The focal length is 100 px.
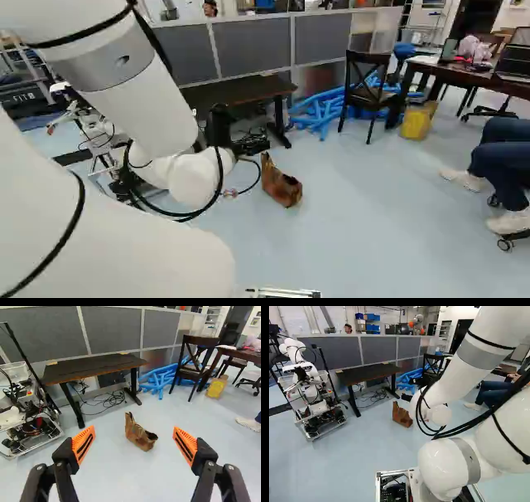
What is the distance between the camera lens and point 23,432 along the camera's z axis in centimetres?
92.8

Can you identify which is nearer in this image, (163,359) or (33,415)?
(33,415)

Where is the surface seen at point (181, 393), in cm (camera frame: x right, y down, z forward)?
(89.4, -28.3, 186.6)

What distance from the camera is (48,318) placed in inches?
38.73

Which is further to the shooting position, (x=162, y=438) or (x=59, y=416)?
(x=59, y=416)

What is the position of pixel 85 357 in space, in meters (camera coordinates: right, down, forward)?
(-0.673, -0.677, 1.316)

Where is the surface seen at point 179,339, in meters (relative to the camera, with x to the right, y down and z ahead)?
(0.944, -1.435, 2.043)

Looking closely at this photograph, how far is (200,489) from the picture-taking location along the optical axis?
0.08 meters

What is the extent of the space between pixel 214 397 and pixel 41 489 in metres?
2.25

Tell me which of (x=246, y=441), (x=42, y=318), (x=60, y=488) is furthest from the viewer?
(x=246, y=441)

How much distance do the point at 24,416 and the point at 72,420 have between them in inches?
22.42

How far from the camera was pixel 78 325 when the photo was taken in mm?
1169

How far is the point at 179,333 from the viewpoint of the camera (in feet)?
6.40

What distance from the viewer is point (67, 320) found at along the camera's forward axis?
1.10 m

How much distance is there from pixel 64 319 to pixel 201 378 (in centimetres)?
223.7

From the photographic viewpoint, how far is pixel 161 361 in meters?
2.13

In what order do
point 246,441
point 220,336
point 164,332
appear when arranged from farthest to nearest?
point 220,336
point 164,332
point 246,441

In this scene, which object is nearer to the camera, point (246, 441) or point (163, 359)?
point (246, 441)

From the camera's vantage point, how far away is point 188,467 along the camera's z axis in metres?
0.91

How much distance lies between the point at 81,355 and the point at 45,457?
1.30 meters

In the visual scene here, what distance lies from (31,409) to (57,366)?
514 mm

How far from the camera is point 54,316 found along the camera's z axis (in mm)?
999

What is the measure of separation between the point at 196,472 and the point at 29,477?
179 mm
